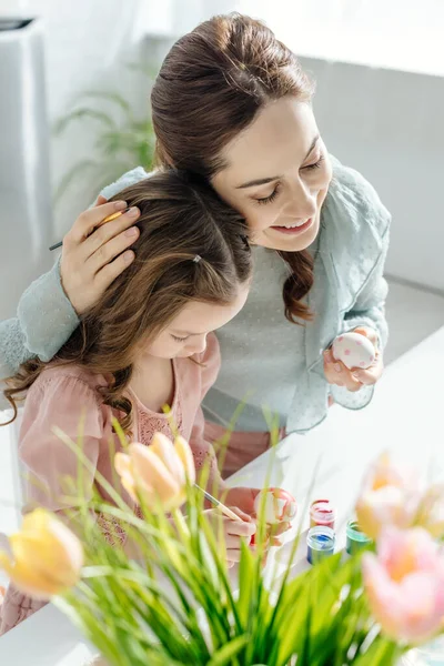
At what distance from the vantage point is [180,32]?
8.59 ft

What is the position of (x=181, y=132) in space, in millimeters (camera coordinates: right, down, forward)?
(-51, -253, 1048)

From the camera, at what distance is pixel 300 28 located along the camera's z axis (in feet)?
7.43

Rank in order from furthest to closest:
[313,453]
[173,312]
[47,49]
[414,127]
[47,49] > [414,127] > [313,453] > [173,312]

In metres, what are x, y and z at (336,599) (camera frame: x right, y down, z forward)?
(0.07, 0.17, 0.54)

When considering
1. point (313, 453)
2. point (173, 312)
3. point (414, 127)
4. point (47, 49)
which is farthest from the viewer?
point (47, 49)

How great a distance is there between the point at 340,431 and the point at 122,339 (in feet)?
1.41

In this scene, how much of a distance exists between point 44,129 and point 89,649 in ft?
6.28

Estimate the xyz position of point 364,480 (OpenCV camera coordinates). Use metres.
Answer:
(0.09, 0.09, 0.53)

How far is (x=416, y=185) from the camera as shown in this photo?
6.59 ft

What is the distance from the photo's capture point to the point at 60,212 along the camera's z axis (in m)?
2.70

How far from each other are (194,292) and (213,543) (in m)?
0.49

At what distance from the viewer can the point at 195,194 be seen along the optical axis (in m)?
1.02

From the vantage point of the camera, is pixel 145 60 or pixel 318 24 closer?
pixel 318 24

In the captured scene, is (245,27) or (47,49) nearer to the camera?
(245,27)

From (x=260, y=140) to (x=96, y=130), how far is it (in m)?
1.77

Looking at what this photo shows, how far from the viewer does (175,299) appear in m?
1.00

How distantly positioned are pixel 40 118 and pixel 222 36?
1.54 metres

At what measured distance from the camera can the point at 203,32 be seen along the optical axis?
3.36 feet

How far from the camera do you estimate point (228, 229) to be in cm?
104

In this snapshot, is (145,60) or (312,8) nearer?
(312,8)

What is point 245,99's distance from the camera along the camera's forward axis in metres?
1.01

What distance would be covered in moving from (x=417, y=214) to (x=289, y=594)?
1.61 meters
